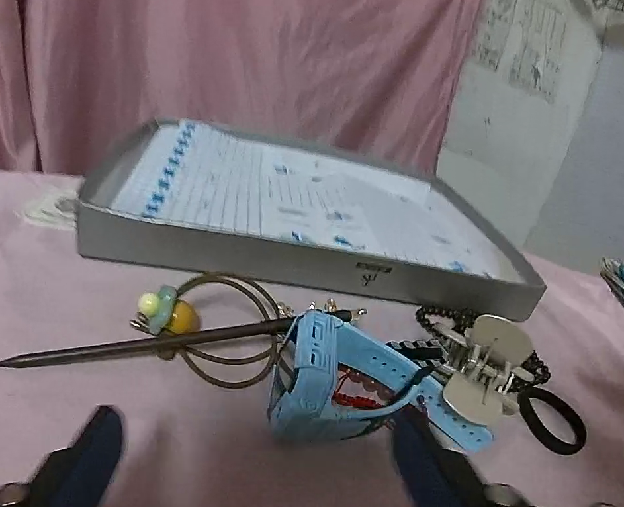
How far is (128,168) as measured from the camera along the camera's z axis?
0.32 metres

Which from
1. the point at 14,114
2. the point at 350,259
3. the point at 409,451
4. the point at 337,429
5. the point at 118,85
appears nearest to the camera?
the point at 409,451

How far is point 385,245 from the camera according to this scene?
330mm

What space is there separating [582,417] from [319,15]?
761 millimetres

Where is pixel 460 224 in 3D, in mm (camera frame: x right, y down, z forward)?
(165, -35, 431)

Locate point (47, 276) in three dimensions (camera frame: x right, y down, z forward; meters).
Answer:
(-0.149, 0.010, 0.196)

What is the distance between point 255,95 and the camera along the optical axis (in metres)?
0.78

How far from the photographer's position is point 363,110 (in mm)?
822

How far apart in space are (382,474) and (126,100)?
84.2 centimetres

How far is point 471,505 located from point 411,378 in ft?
0.36

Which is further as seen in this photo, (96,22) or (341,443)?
(96,22)

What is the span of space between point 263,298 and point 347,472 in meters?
0.12

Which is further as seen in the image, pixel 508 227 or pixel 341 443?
pixel 508 227

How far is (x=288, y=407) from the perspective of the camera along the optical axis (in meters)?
0.14

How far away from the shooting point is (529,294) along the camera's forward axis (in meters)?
0.29

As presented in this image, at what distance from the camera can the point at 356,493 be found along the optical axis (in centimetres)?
14.2

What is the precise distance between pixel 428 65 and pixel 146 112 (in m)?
0.61

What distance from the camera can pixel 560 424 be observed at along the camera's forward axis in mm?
211

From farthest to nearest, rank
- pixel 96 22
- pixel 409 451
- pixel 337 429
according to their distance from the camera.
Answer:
pixel 96 22
pixel 337 429
pixel 409 451

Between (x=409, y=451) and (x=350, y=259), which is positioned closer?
(x=409, y=451)

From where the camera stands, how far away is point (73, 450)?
7.5cm

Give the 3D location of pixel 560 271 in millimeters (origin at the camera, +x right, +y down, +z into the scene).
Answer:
(320, 13, 450)

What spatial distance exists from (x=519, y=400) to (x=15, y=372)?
0.28m
